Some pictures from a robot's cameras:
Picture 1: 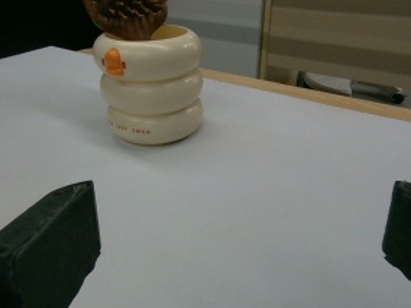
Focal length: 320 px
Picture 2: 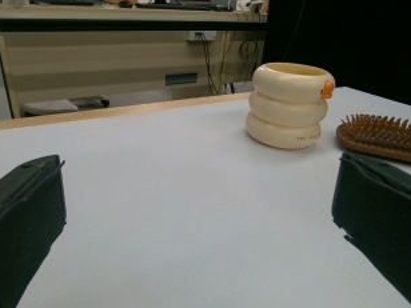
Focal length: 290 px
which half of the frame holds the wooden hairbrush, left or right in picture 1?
left

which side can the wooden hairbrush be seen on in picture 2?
right

